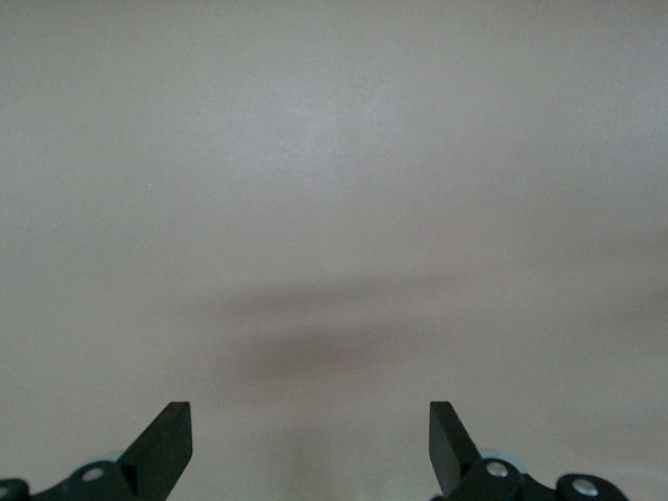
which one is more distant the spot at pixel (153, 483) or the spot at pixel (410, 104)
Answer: spot at pixel (410, 104)
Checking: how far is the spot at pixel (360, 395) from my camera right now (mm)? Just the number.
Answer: 629
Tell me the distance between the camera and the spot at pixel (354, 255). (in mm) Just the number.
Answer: 595
